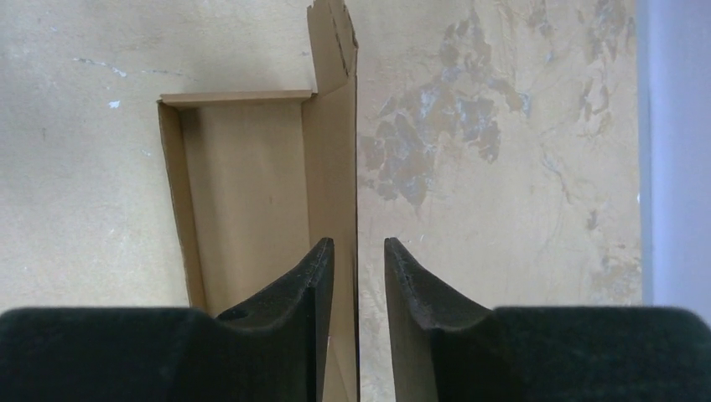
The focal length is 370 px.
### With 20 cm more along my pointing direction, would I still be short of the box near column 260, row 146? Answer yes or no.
No

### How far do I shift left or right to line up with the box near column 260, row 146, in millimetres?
That's 77 mm left.

